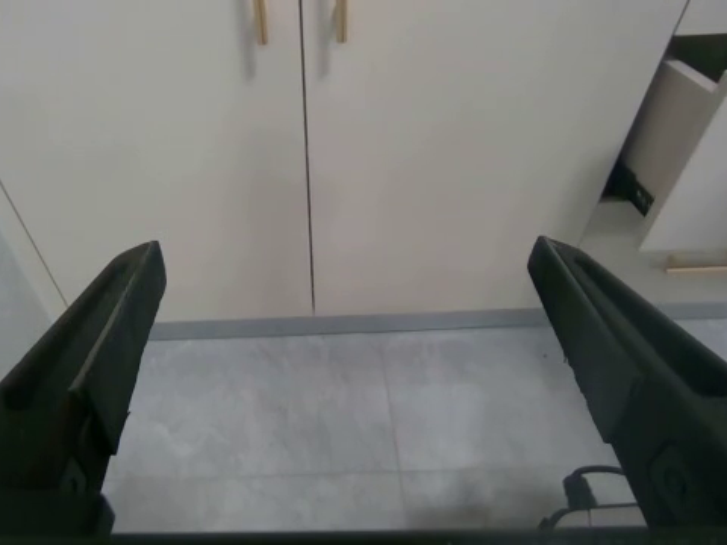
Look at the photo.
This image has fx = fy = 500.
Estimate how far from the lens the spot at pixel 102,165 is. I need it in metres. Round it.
approximately 0.61 meters
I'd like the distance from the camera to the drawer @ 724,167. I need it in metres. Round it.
approximately 0.63 meters
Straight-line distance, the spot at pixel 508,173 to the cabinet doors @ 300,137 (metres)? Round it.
approximately 0.29 meters
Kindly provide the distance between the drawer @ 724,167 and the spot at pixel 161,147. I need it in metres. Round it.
approximately 0.69 meters
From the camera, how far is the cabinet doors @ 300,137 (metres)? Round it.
approximately 0.63 meters
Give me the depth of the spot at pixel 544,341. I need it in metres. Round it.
approximately 1.00 meters
